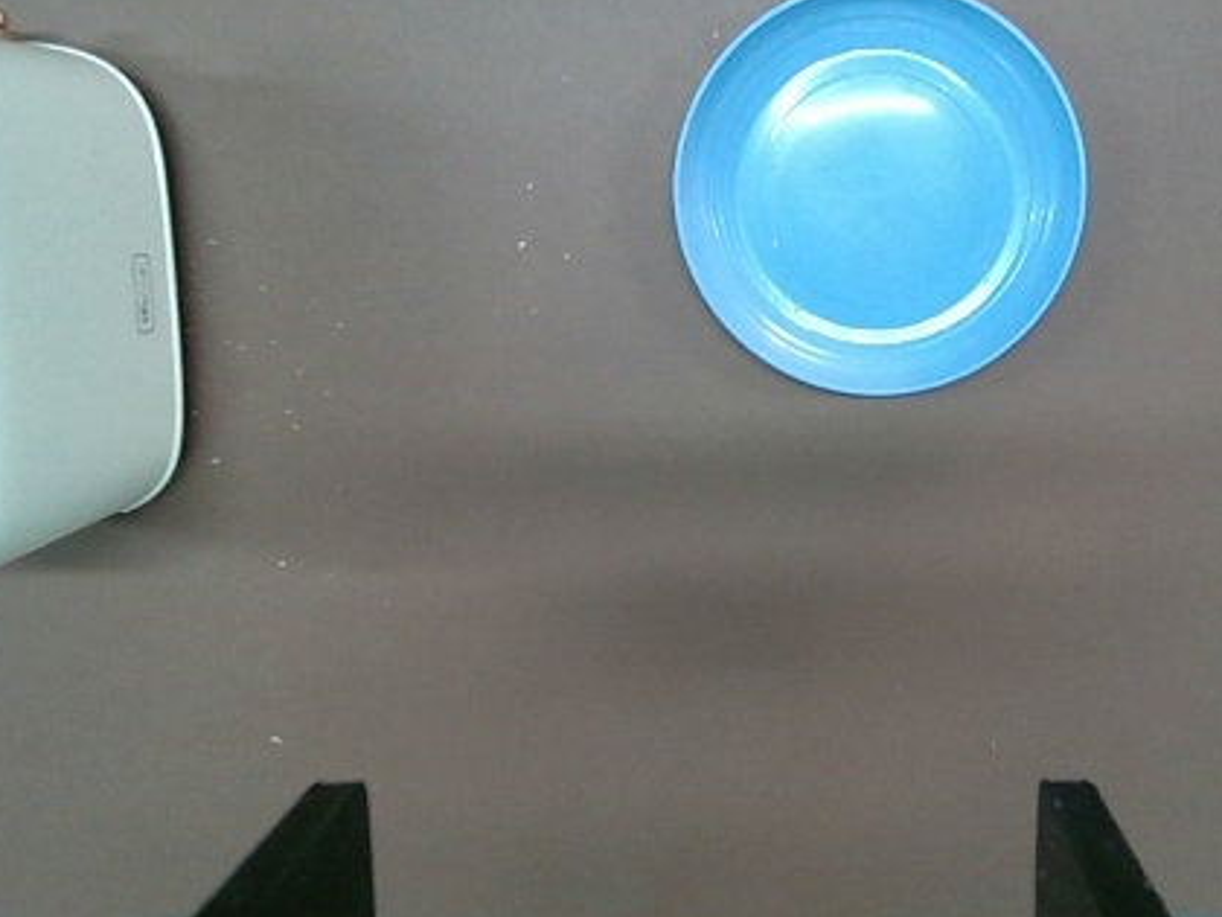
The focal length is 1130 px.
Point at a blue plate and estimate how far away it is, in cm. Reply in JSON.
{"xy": [883, 161], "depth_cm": 55.9}
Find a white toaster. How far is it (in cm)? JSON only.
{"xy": [10, 347], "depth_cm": 44.1}
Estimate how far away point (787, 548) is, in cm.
59.9
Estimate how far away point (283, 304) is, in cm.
57.7
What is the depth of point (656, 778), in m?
0.620
